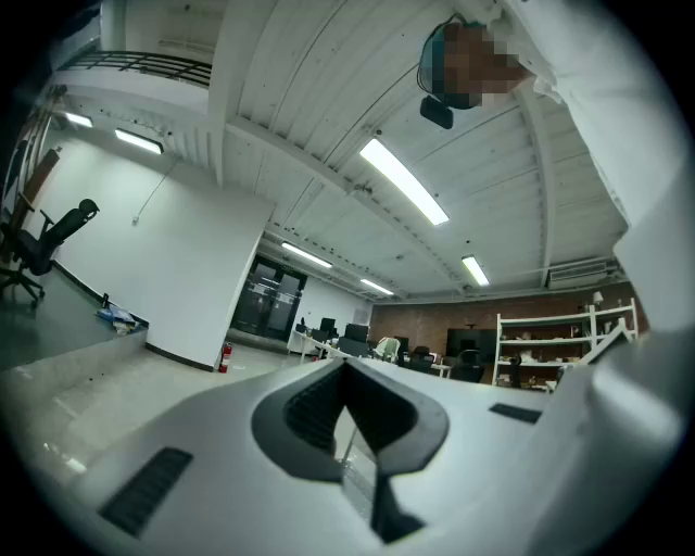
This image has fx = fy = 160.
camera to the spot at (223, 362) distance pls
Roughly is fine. 1.8 meters
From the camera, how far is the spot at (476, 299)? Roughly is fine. 3.6 meters
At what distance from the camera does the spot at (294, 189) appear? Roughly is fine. 2.2 meters
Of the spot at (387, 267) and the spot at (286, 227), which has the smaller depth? The spot at (286, 227)
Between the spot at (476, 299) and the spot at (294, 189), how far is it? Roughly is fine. 4.7 meters
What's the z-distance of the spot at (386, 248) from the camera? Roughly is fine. 3.1 meters
